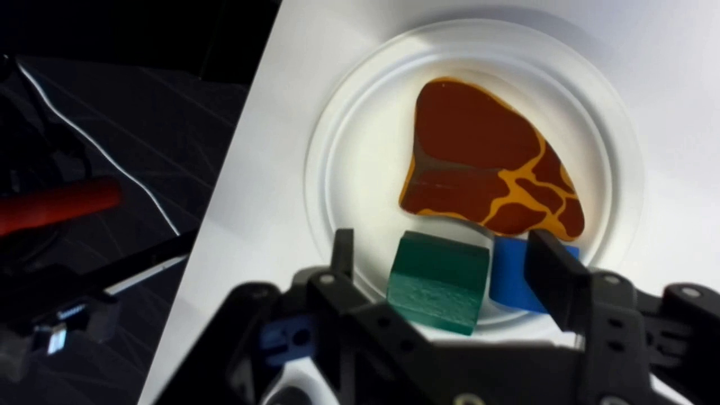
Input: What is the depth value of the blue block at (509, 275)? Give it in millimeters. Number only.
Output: 182
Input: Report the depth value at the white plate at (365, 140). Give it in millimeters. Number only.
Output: 202
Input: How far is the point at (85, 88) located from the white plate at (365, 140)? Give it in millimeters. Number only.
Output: 1256
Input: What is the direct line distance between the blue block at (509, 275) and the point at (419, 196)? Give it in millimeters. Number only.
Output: 53
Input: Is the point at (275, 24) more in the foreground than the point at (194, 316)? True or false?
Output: True.
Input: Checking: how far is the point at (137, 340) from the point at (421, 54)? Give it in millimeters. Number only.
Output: 1456
